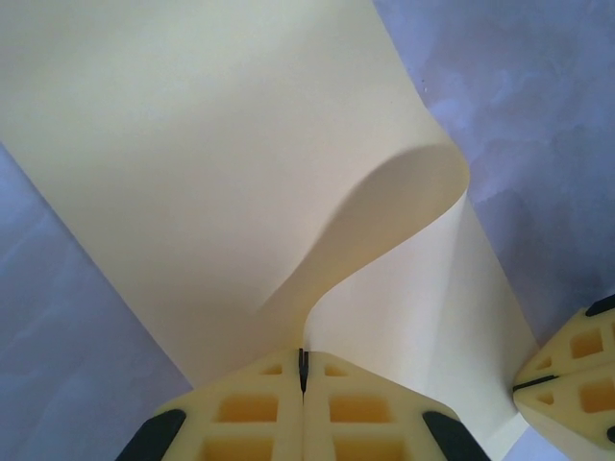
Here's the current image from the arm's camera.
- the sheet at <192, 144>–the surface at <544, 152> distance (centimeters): 12.0
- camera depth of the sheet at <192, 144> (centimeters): 9.1
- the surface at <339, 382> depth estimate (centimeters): 7.4
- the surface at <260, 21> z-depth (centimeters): 9.6
